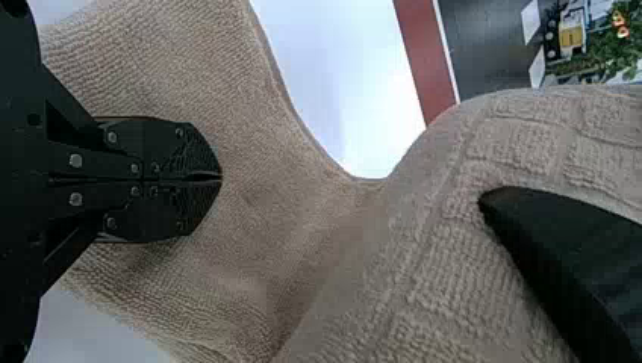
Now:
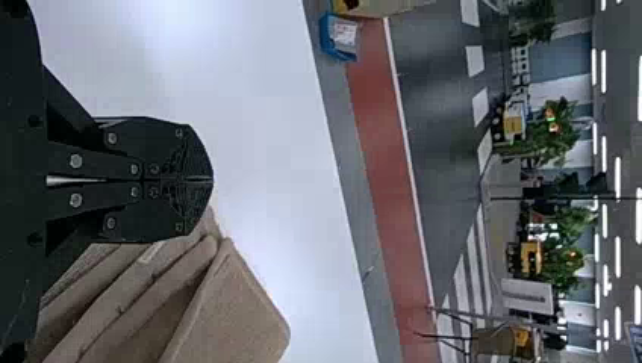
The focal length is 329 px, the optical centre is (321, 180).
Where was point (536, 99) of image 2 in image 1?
[598, 3]
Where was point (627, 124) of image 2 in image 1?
out of view
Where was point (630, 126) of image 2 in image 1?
out of view
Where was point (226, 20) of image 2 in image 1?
out of view
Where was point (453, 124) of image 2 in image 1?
[500, 44]
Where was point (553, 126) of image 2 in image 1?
[622, 31]
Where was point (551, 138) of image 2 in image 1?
[620, 47]
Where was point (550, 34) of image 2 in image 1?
out of view
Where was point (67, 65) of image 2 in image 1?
out of view
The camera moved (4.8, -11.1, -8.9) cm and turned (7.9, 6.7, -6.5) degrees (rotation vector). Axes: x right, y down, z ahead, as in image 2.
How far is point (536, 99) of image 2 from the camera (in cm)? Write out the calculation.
In image 1: (598, 3)
Lens distortion: small
With the camera's turn undone = (598, 3) rotated by (-7.9, -6.7, 6.5) degrees = (539, 95)
Parallax in y = 95 - 99 = -4 px, too small to triangulate
Depth by eye ≈ 1191.7 cm
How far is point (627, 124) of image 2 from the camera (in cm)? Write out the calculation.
In image 1: out of view, so can't triangulate
Depth by eye ≈ 762.9 cm
